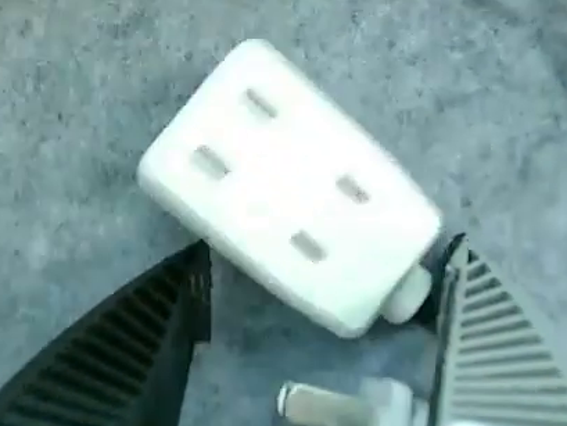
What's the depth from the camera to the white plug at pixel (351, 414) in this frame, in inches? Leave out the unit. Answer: 4.2
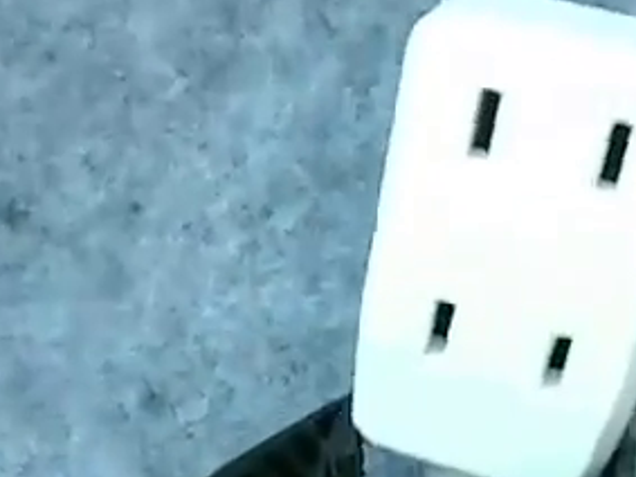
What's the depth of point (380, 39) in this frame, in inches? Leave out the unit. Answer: 4.4
